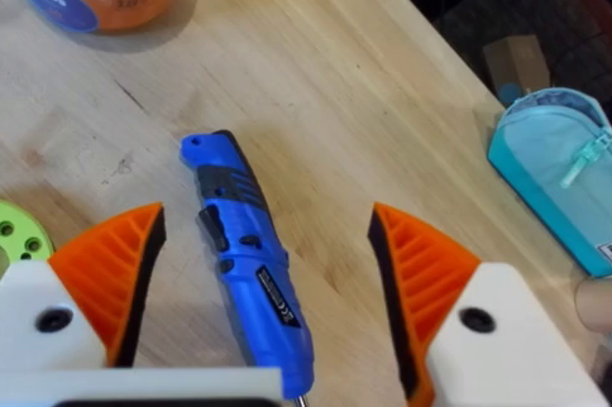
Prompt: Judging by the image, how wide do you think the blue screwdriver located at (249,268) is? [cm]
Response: 5.4 cm

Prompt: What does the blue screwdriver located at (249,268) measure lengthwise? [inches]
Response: 8.0 in

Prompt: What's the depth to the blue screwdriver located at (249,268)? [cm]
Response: 32.9 cm

